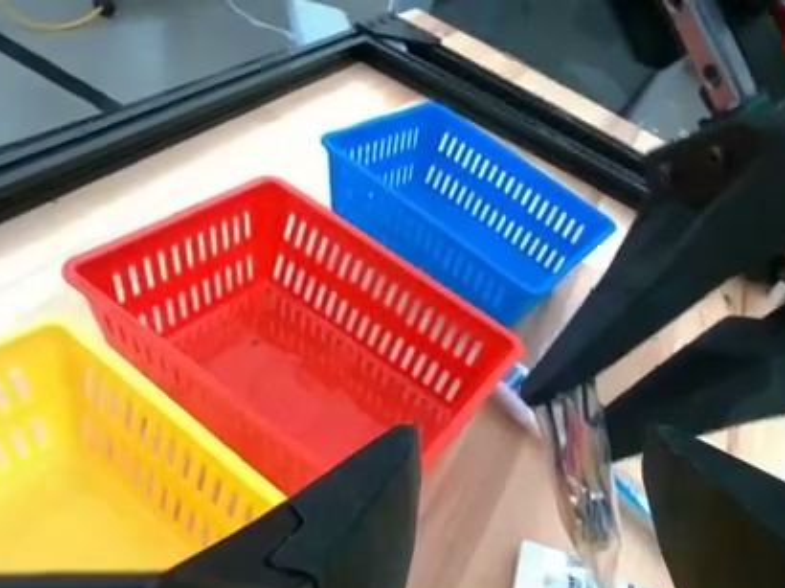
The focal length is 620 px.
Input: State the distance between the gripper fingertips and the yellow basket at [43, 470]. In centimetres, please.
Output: 20.7
